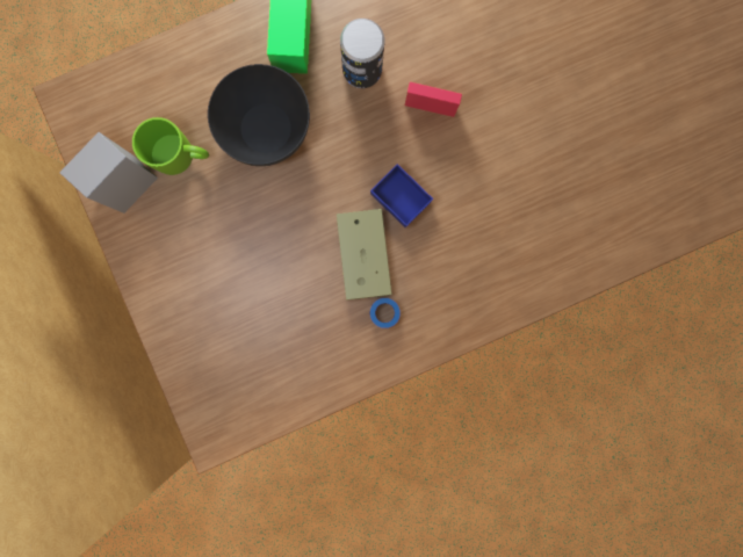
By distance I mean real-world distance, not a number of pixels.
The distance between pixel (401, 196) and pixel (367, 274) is 14.2 centimetres.
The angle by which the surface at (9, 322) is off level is 90 deg.
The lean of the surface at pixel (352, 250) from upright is 90 deg.
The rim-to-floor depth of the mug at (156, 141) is 7.7 centimetres.
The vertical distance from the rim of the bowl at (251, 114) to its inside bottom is 7.8 centimetres.
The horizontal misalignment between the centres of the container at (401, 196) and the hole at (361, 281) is 15.3 centimetres.
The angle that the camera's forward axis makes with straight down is 3 deg.
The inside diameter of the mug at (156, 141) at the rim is 6.9 centimetres.
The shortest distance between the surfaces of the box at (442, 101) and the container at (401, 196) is 10.4 centimetres.
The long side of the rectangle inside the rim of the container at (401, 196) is 7.7 centimetres.
